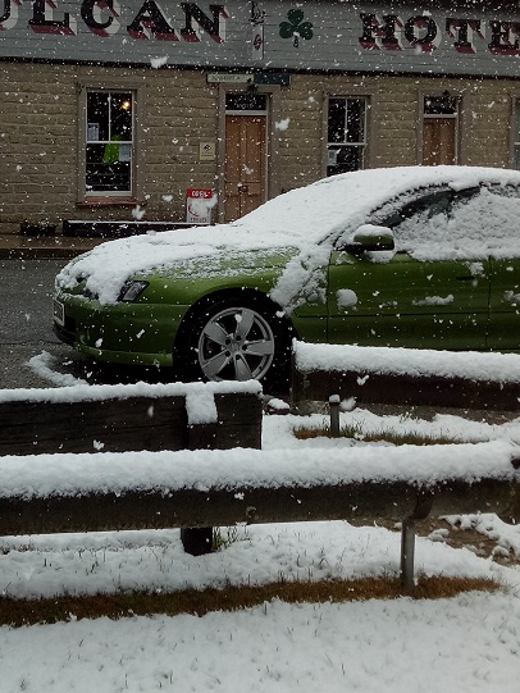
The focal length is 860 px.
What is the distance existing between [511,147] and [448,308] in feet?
52.5

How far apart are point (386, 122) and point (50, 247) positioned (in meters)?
8.63

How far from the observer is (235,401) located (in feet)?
11.4

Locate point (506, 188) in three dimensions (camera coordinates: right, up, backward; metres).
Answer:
(1.71, 1.11, -6.12)

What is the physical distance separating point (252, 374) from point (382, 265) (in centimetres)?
109

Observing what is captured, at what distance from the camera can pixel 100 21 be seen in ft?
53.1

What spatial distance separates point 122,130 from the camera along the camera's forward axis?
1694 centimetres

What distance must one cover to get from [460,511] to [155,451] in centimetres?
111

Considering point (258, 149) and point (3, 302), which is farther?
point (258, 149)

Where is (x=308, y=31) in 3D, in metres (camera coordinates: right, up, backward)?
(1.07, 6.73, -17.91)

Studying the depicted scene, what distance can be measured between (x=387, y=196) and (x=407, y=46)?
47.8ft

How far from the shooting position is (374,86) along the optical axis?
18.8 meters

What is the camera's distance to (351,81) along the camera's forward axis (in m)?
18.6

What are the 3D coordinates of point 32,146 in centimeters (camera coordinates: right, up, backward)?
(-442, 388, -1609)

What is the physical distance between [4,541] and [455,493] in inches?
70.0

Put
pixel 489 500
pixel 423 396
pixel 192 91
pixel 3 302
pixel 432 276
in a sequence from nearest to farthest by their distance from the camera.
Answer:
pixel 489 500 < pixel 423 396 < pixel 432 276 < pixel 3 302 < pixel 192 91

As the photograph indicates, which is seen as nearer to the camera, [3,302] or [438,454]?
[438,454]

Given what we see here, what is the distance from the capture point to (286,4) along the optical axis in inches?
694

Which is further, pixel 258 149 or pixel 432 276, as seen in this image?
pixel 258 149

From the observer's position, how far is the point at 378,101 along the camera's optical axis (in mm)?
18943

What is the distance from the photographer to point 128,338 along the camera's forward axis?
5322 mm

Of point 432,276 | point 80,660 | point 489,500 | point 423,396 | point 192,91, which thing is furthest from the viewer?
point 192,91

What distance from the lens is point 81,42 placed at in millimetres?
16114
